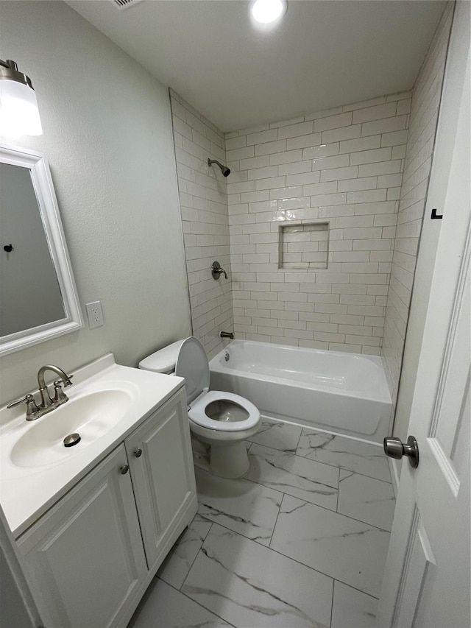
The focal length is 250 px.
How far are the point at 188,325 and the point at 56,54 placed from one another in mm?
1566

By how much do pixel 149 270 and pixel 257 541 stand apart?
63.3 inches

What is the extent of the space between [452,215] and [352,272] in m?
1.84

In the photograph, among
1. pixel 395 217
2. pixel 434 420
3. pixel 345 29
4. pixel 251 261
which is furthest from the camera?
pixel 251 261

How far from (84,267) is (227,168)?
1716 millimetres

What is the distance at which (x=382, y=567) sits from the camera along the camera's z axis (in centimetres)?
114

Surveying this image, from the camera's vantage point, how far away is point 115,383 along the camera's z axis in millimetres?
1188

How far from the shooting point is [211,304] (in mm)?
2326

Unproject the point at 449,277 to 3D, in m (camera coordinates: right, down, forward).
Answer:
(0.43, -0.07, 0.50)

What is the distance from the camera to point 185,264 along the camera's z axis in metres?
1.92

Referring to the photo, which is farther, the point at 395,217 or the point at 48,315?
the point at 395,217

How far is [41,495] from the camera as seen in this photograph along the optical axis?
0.65 m

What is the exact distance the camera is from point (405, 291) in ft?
5.08

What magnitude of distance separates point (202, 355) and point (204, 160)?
1609mm

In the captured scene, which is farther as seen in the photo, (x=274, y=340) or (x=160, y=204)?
(x=274, y=340)

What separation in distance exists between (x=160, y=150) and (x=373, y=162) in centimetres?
163

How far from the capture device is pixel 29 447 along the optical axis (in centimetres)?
92

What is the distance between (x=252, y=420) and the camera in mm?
1497

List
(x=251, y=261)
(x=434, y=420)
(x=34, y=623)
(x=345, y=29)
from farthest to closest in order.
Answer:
(x=251, y=261)
(x=345, y=29)
(x=434, y=420)
(x=34, y=623)

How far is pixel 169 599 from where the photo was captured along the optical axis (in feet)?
3.50

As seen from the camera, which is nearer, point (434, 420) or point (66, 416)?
point (434, 420)

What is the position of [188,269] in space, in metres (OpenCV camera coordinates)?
(-0.37, -0.35, 1.96)

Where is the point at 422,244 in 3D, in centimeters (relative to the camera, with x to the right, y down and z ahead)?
(100, -37, 133)
